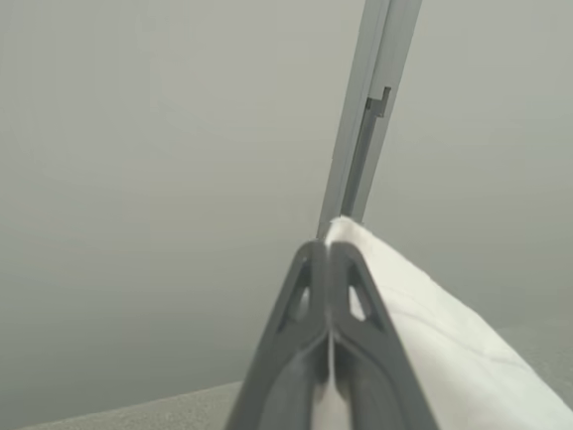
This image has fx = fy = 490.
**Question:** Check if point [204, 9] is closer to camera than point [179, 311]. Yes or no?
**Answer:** yes

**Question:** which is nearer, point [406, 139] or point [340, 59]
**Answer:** point [340, 59]

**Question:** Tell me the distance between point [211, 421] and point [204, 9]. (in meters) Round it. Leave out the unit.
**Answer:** 0.34

